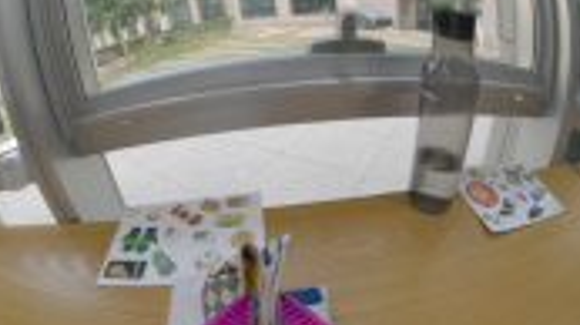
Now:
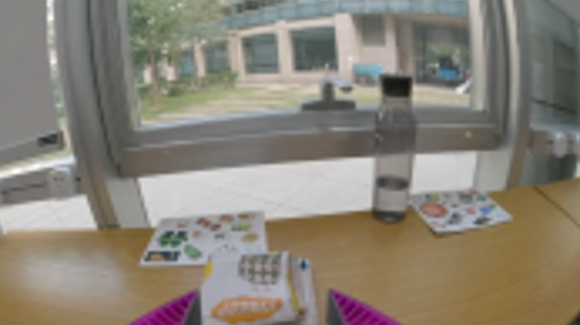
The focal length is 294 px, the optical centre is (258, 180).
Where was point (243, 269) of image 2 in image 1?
hidden
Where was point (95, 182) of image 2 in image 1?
[43, 168]
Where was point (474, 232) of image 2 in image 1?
[530, 230]
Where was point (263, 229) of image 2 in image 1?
[260, 223]
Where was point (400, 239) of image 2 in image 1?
[449, 241]
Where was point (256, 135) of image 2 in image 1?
[247, 89]
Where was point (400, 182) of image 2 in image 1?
[451, 158]
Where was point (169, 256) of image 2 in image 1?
[133, 269]
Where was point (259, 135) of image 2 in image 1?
[252, 89]
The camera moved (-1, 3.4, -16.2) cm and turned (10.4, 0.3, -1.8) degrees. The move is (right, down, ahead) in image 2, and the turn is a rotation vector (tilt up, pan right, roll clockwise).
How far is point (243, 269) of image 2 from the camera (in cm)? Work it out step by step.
Same point in image 1: hidden, so can't triangulate
Depth by eye ≈ 35.9 cm
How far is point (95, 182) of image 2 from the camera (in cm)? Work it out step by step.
Same point in image 1: (43, 168)
Lens distortion: too large to triangulate
Depth by eye ≈ 52.8 cm
